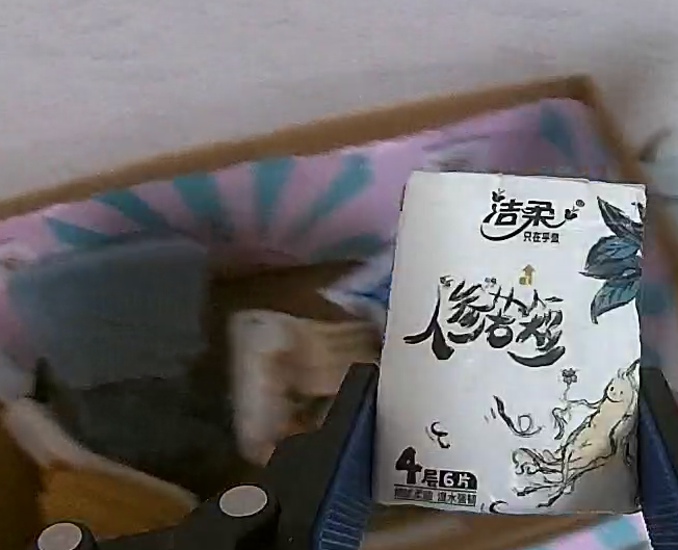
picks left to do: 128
**Question:** What's the as-the-crow-flies distance from the white tissue pack at (515, 349) to the point at (102, 142)? Roughly is fine.
**Answer:** It's about 10 in.

**Question:** Depth ordering question: the point at (45, 294) in front of the white tissue pack at (515, 349) relative to the camera?
**Answer:** No.

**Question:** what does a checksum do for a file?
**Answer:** It lets you check whether the file's data has changed or been corrupted.

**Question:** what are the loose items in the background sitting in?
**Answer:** an open cardboard box

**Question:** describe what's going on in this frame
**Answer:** A gripper is holding a white packet with black Chinese lettering and a drawing of a ginseng root with a face. Behind it is an open cardboard box with a pink and teal patterned inside. Several blurry items are lying in the box.

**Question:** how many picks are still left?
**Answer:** 128 picks

**Question:** If I'm looking through this camera, how far away is the point at (359, 61)? Roughly is fine.
**Answer:** Depth: 11 in.

**Question:** Please tell me the depth of the point at (270, 415) as seen from the camera. Roughly is fine.
**Answer:** That's 11 in.

